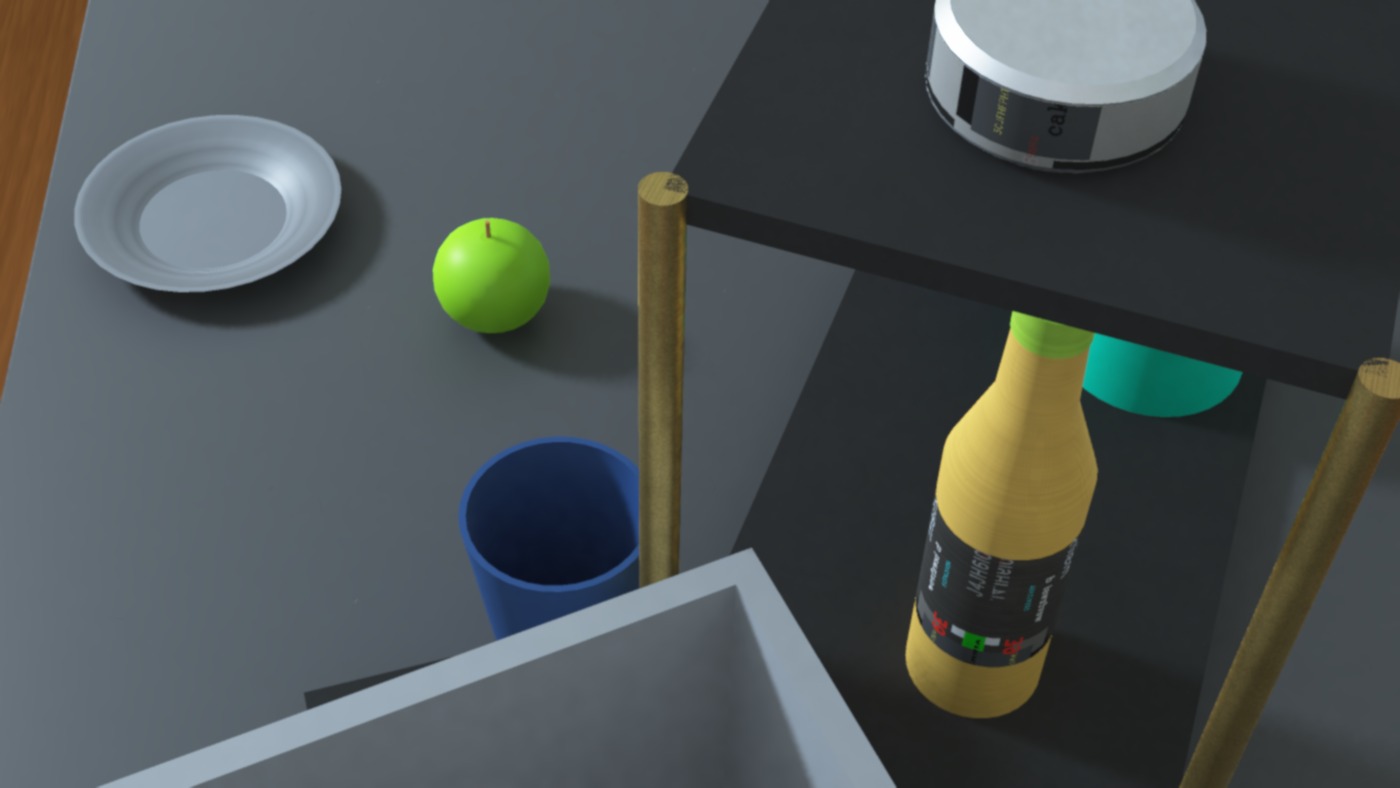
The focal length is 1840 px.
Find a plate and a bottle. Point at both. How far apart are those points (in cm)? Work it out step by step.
Plate: pixel (207, 203), depth ≈ 101.9 cm
Bottle: pixel (1005, 527), depth ≈ 70.0 cm
Offset in the image plane ≈ 42.0 cm
Depth offset = 101.9 - 70.0 = 31.9 cm
Distance = √(offset in the image plane² + depth offset²) = √(42.0² + 31.9²) = 52.7 cm
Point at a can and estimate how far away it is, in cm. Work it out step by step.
Position in the image: (1065, 77)
Edge pixels: (926, 86), (1193, 86)
Apparent size = 1193 - 926 = 267 px
Actual size ≈ 8.2 cm
Distance from the camera = focal length × actual size / apparent size = 1840 × 8.2 / 267 = 56.5 cm
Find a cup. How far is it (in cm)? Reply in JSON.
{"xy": [551, 530], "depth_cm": 81.5}
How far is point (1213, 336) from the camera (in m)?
0.53
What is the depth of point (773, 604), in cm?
64.5
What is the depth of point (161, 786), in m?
0.59
